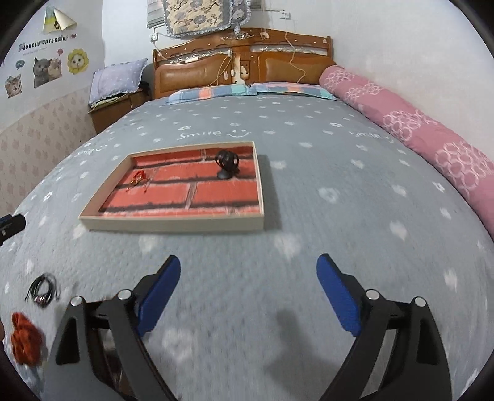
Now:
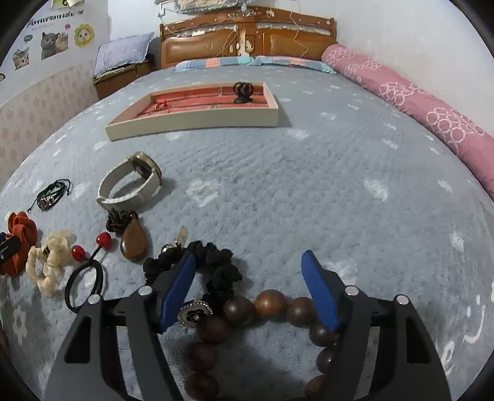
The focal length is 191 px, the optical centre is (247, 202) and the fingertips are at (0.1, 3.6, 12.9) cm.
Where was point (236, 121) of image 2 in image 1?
[214, 227]
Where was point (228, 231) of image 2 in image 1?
[202, 390]
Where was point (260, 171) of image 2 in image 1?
[236, 322]
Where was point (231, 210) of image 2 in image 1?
[204, 370]
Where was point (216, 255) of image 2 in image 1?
out of view
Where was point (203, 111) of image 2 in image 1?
[176, 218]
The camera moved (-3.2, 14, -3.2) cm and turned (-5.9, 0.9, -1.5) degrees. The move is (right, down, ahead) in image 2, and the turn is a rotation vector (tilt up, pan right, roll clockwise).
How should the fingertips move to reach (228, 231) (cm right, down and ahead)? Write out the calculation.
Match in image 1: (202, 390)
Lens distortion: too large to triangulate
Depth by eye ≈ 15.5 cm
Right of the camera = (x - centre x) * depth / focal length = (228 - 247) * 15.5 / 191 = -1.5 cm
Down from the camera = (y - centre y) * depth / focal length = (231 - 202) * 15.5 / 191 = 2.4 cm
From the fingertips = (right, down, depth) - fingertips = (-1.5, 2.4, 15.5) - (0.1, 3.6, 12.9) = (-1.6, -1.2, 2.6) cm
If I closed now, would that point be between the fingertips? no
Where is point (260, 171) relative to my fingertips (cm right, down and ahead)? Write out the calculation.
Match in image 1: (236, 322)
Lens distortion: too large to triangulate
Depth by eye ≈ 21.1 cm
Right of the camera = (x - centre x) * depth / focal length = (260 - 247) * 21.1 / 191 = 1.4 cm
Down from the camera = (y - centre y) * depth / focal length = (171 - 202) * 21.1 / 191 = -3.4 cm
From the fingertips = (right, down, depth) - fingertips = (1.4, -3.4, 21.1) - (0.1, 3.6, 12.9) = (1.3, -7.0, 8.2) cm
If I closed now, would that point be between the fingertips? no
